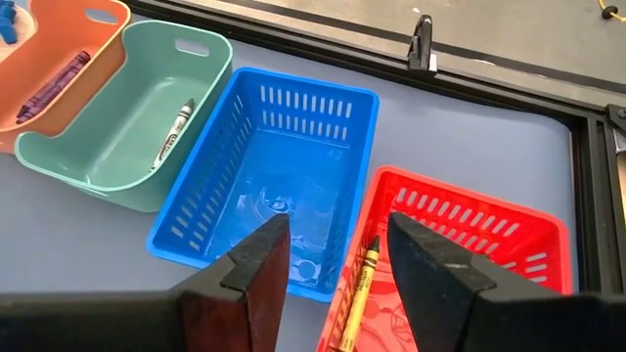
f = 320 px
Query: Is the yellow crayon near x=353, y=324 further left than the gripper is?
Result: no
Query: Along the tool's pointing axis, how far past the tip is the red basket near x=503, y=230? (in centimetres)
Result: ~8.1 cm
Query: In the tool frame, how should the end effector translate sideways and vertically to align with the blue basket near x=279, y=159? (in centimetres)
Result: 3.9 cm left, then 2.7 cm down
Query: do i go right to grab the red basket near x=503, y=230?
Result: yes
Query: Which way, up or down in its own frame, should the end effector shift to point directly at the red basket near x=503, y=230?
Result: down
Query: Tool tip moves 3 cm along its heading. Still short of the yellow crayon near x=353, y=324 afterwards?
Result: yes
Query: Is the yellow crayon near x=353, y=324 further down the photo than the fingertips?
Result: yes
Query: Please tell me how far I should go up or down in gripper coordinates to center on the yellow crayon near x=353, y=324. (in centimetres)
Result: 10.1 cm down
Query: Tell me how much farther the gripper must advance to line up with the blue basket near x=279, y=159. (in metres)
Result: ~0.160 m
